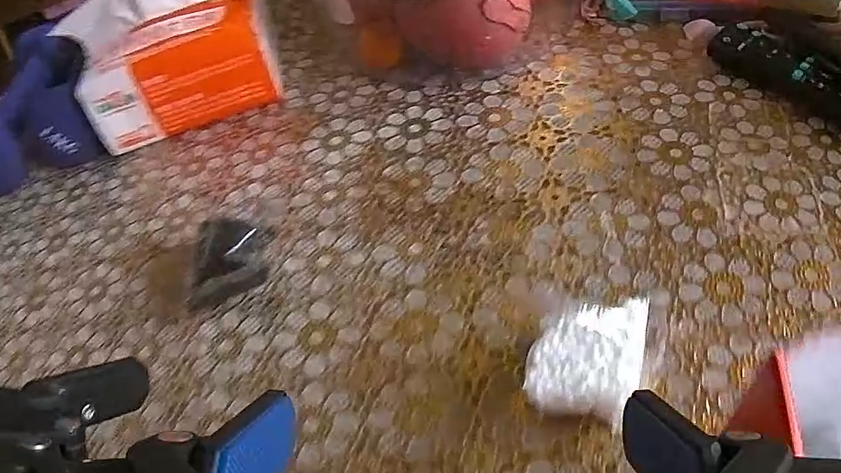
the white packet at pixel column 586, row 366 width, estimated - 1.9 in
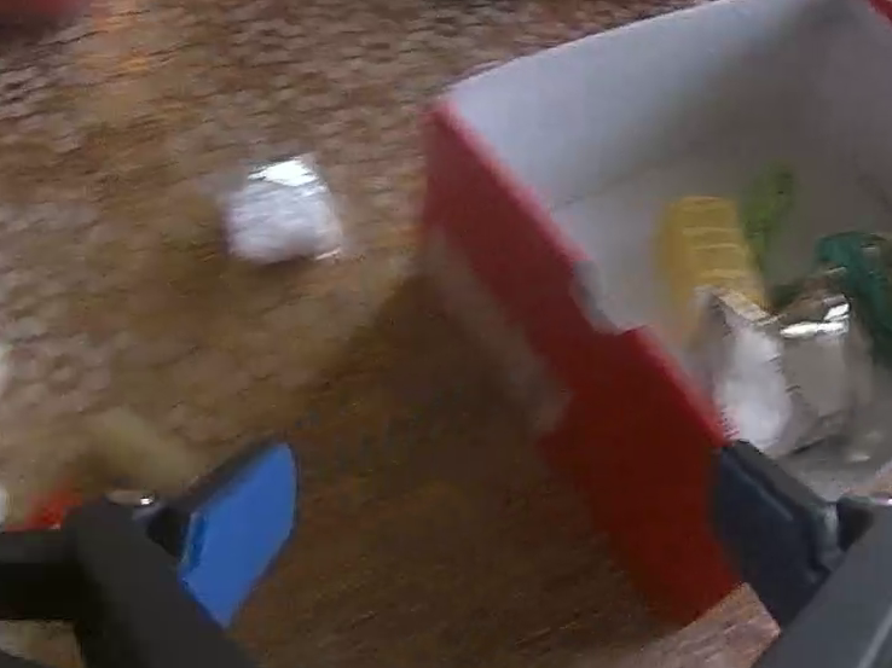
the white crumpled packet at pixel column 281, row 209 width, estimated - 2.1 in
